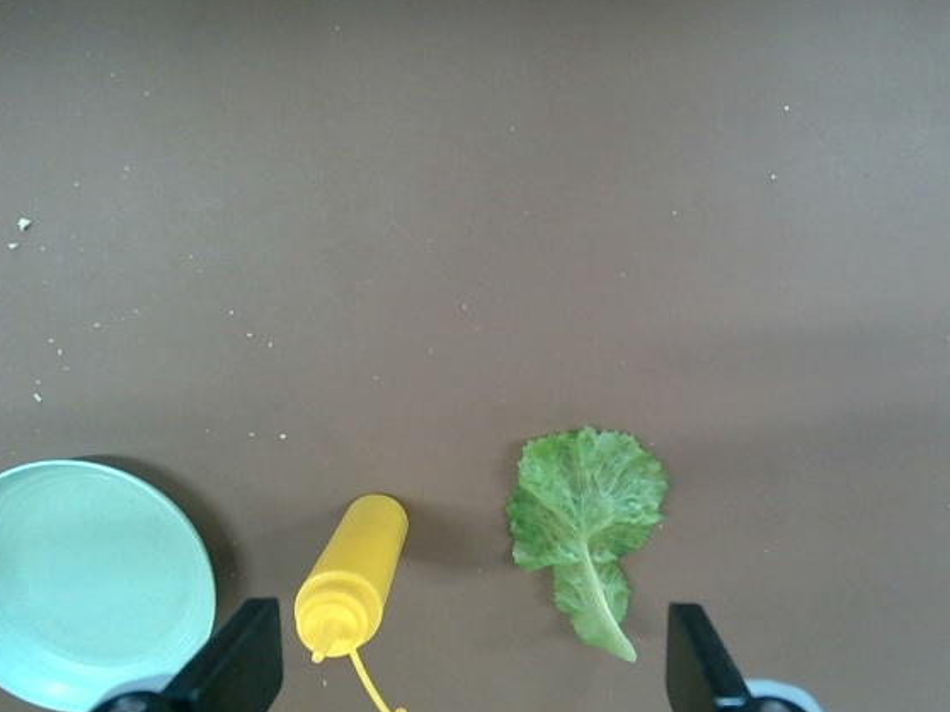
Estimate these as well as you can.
Question: After turning this image a quarter turn counterclockwise, is the bottle @ (346, 586) below or above the lettuce @ (589, 493)?
Answer: Below.

Question: Which side of the lettuce @ (589, 493) is the inner side, facing the bottle @ (346, 586), in the image, left or right?
Answer: Left.

